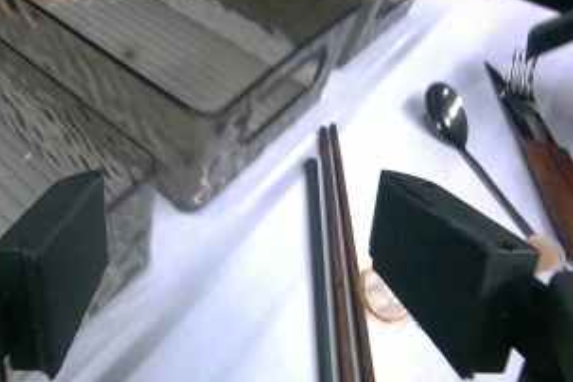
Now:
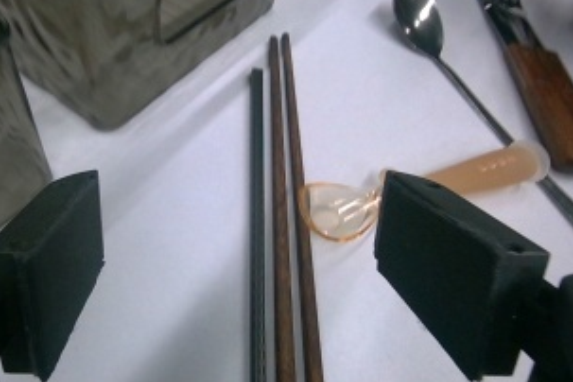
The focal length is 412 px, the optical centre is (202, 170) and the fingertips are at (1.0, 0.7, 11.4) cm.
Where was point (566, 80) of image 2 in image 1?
out of view
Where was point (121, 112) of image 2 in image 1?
[205, 198]
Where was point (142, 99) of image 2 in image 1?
[221, 185]
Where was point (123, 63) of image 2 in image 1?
[215, 163]
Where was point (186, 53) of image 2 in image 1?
[256, 146]
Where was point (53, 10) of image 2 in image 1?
[169, 127]
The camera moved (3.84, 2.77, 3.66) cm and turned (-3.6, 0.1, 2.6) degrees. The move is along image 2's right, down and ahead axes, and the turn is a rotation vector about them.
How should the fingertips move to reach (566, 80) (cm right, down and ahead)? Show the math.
Match in image 1: out of view, so can't triangulate
Depth by eye ~ 23.3 cm
Right of the camera ~ 20.8 cm
Down from the camera ~ -5.1 cm
Offset = (right, down, depth) - fingertips = (20.8, -5.1, 23.3) - (1.0, 0.7, 11.4) = (19.8, -5.8, 11.9) cm
Would closing now pinch that exact spot? no
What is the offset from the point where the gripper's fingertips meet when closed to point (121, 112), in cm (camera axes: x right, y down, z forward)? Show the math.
Match in image 1: (205, 198)
Lens distortion: small
With the camera's turn undone = (205, 198) rotated by (3.6, -0.1, -2.6) degrees = (205, 172)
Shift in x = 205 - 121 = 84 px
Pixels from centre = 205 - 202 = 3 px
Depth = (focal length * move right - pixels from centre * move ahead) / shift = (412 * 3.84 - 3 * 3.66) / 84 = (1582.08 - 10.98) / 84 = 1571.1 / 84 = 18.7 cm
Right of the camera = (x - centre x) * depth / focal length = (121 - 202) * 18.7 / 412 = -3.7 cm
Down from the camera = (y - centre y) * depth / focal length = (112 - 170) * 18.7 / 412 = -2.6 cm
Offset = (right, down, depth) - fingertips = (-3.7, -2.6, 18.7) - (1.0, 0.7, 11.4) = (-4.7, -3.3, 7.3) cm
Would closing now pinch that exact spot? no
